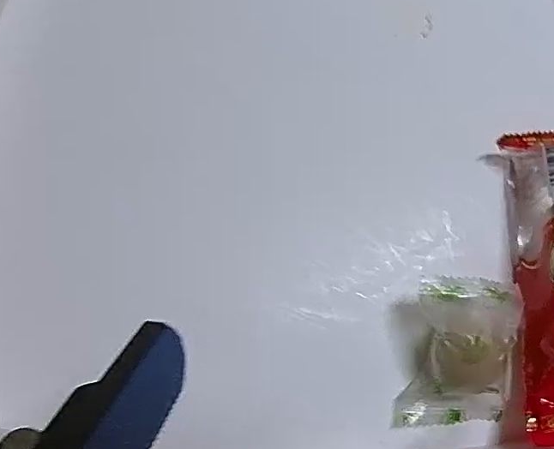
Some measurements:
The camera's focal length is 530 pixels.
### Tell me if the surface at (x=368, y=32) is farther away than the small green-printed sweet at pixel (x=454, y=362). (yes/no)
Yes

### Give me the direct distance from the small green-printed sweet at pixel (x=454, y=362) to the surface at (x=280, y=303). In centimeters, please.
About 6.9 centimeters

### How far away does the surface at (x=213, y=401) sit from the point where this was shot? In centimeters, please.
About 19.1 centimeters

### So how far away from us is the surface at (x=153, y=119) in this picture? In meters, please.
About 0.223 meters

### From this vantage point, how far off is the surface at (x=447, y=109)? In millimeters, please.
About 227 millimeters

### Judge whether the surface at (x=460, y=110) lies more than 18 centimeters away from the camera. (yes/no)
Yes

